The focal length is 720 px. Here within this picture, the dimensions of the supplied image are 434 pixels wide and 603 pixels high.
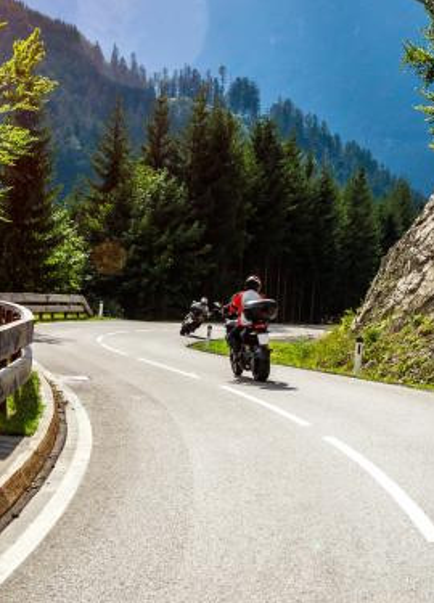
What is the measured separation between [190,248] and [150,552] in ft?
148

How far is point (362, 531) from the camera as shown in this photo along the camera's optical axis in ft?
17.0

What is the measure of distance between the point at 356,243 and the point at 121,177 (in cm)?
3430

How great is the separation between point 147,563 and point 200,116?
49333mm

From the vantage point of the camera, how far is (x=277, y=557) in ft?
15.1

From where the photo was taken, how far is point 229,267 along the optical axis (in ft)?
191

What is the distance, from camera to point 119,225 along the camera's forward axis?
4761 centimetres

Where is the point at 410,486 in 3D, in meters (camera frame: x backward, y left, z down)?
(-6.55, -1.79, 1.72)

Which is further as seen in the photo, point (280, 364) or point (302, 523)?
point (280, 364)

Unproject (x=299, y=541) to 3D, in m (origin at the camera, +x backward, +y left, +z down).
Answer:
(-4.93, -0.59, 1.69)

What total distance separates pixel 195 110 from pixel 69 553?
4922cm

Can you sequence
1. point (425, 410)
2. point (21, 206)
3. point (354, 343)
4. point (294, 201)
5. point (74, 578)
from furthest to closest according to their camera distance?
point (294, 201), point (21, 206), point (354, 343), point (425, 410), point (74, 578)

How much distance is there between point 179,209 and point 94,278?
720 cm

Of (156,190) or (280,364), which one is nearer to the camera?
(280,364)

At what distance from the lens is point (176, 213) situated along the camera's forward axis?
1892 inches

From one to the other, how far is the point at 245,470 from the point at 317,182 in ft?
211

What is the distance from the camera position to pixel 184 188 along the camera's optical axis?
4863 cm

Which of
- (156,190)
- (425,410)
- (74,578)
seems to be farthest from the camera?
(156,190)

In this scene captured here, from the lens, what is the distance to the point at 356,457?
7.76 meters

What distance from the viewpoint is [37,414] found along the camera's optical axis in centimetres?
874

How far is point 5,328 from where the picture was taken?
26.4 feet

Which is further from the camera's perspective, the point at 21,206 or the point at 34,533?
the point at 21,206

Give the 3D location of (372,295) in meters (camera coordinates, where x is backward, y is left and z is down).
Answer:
(-22.02, -4.69, -0.15)
